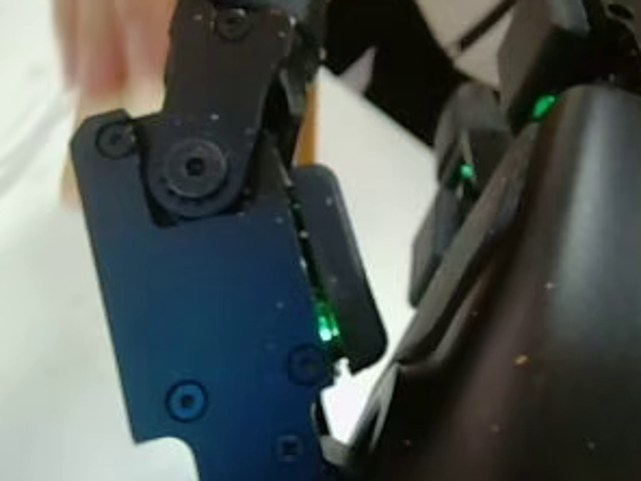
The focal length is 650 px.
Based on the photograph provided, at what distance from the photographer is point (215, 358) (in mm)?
73

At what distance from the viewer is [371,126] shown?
0.46 m

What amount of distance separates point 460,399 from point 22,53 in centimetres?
31.8

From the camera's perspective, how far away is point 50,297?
0.821 ft

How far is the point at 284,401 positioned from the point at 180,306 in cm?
1.6

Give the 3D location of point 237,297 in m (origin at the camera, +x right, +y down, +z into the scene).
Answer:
(-0.009, 0.006, 0.074)

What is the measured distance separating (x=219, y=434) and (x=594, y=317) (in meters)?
0.04

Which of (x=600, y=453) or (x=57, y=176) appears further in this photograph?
(x=57, y=176)

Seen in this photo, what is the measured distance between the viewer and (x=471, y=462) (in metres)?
0.06

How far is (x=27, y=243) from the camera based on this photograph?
25.9 centimetres

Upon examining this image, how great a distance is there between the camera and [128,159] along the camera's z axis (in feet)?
0.25

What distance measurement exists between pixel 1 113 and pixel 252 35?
0.25m

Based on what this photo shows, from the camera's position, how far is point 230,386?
0.237 ft

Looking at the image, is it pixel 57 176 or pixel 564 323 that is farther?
pixel 57 176

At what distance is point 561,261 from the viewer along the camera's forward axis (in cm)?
6.2

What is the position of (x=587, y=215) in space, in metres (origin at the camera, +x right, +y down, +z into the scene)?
(0.027, -0.003, 0.064)

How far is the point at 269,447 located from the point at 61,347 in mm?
191

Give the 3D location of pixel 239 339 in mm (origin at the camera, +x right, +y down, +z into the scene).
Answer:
(-9, 11, 73)

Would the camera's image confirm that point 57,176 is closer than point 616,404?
No

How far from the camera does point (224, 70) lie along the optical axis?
3.18 inches

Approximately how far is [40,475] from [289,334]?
0.571 feet
